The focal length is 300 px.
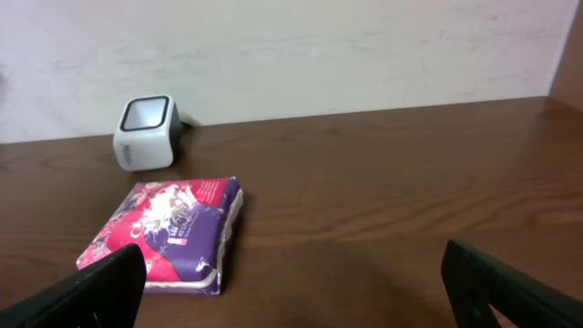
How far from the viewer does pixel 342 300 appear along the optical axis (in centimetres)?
25.8

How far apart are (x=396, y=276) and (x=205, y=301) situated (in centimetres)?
17.8

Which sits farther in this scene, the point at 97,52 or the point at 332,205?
the point at 97,52

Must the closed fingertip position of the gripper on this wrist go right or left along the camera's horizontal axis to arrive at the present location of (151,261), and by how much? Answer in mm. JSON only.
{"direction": "left", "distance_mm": 115}

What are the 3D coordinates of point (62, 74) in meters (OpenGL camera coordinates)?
(-0.434, 0.170, -0.560)

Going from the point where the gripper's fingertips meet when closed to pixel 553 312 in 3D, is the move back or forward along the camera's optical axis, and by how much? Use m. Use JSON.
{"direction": "back", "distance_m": 0.038}

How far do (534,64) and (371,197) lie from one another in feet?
1.601

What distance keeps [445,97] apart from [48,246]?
2.299ft

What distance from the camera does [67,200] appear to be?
1.399 ft

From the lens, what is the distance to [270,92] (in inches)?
23.22

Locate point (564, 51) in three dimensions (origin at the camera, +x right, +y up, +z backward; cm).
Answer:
(52.9, 21.4, -56.3)

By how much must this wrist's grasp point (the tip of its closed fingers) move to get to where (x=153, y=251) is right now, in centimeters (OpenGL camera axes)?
(-11.5, -4.1, -15.5)

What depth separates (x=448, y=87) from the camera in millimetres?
592

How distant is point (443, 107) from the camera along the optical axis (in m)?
0.595

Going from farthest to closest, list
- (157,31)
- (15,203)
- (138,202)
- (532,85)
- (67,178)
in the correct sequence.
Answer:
(532,85), (157,31), (67,178), (15,203), (138,202)

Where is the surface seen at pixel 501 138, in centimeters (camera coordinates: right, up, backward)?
(34.1, 3.8, -47.0)

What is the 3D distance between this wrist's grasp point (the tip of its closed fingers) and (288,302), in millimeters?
188

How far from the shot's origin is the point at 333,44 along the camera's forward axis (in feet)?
1.792

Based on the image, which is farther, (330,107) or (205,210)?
(330,107)

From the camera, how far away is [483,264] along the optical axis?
7.6 cm

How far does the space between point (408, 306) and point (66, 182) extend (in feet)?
1.701

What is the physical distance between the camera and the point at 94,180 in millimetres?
467

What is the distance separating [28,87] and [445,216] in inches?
29.74

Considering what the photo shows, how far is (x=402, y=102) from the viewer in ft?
1.991

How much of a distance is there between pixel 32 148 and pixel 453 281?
30.36 inches

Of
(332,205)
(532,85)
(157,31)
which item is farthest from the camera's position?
(532,85)

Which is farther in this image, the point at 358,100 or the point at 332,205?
the point at 358,100
